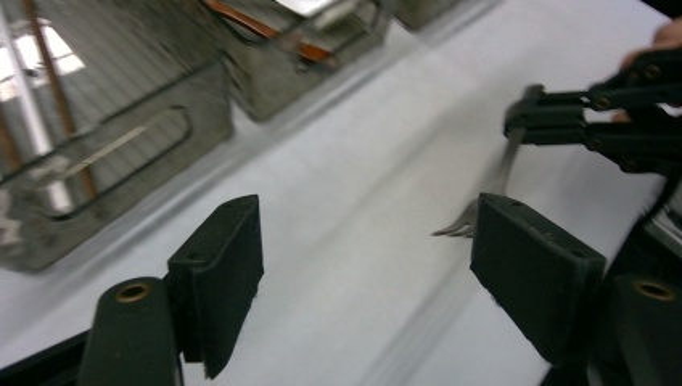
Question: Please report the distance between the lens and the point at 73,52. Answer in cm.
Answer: Estimated at 25.6cm.

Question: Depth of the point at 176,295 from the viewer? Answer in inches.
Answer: Around 2.7in.

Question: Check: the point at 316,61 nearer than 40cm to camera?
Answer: Yes.

